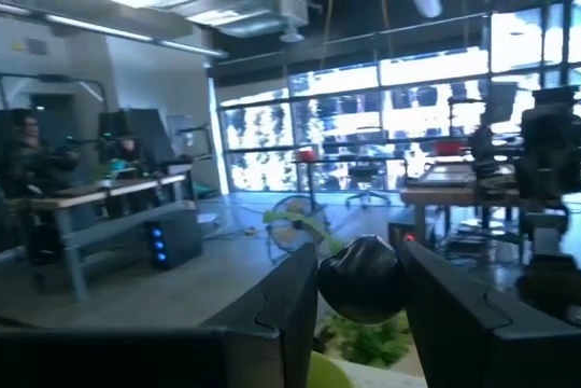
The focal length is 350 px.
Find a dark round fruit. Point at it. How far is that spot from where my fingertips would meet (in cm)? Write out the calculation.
Where the fingertips would meet: at (364, 258), depth ≈ 11.0 cm
Dark round fruit: at (362, 282), depth ≈ 9.2 cm
Ahead = object depth − fingertip depth = 9.2 − 11.0 = -1.8 cm
Right of the fingertips ≈ -0.2 cm
Down from the fingertips ≈ 0.3 cm
Total distance = √(ahead² + right² + down²) = √((-1.8)² + (-0.2)² + 0.3²) = 1.8 cm
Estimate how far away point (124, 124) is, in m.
3.582
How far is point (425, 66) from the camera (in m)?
4.161
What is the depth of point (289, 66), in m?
4.803
